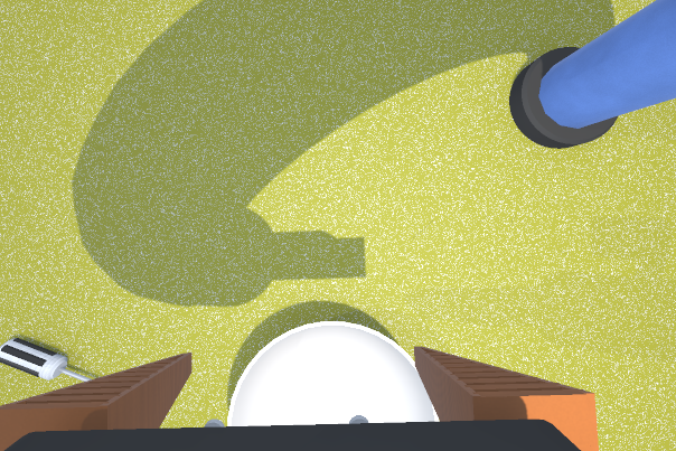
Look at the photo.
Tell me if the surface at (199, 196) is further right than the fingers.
No
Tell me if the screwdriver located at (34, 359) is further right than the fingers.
No
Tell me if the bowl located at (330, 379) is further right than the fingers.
Yes
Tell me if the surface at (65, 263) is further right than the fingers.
No
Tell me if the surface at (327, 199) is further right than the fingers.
Yes
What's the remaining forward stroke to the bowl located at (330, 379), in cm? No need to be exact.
15 cm
